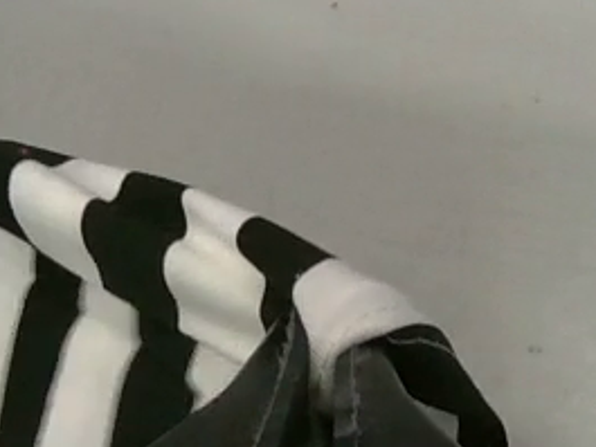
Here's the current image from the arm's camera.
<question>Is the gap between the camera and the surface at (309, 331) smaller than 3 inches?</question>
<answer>No</answer>
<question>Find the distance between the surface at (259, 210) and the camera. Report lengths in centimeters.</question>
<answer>57.3 centimeters</answer>
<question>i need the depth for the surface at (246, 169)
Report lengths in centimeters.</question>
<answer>58.5 centimeters</answer>
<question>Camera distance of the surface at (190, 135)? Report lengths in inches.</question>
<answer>24.0 inches</answer>
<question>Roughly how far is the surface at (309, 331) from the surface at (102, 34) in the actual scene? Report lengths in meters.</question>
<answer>0.572 meters</answer>
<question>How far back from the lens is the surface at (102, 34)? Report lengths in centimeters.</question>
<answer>66.6 centimeters</answer>
